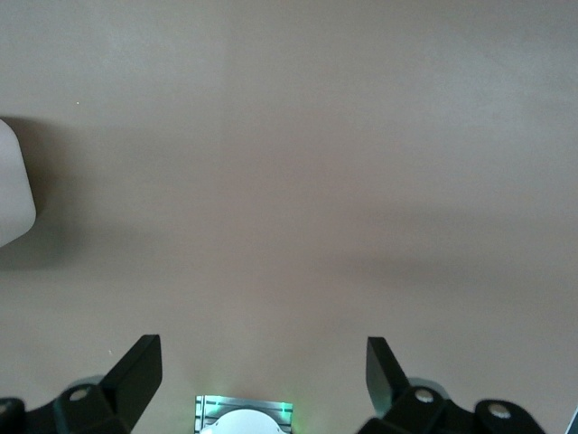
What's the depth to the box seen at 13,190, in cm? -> 51.9 cm, roughly.
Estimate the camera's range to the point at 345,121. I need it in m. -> 0.543 m from the camera.
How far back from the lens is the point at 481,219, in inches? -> About 23.2 in from the camera.
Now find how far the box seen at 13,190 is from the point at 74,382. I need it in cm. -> It comes to 39.9 cm.
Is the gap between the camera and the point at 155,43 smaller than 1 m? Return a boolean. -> true
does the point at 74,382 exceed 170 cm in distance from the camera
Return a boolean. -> false
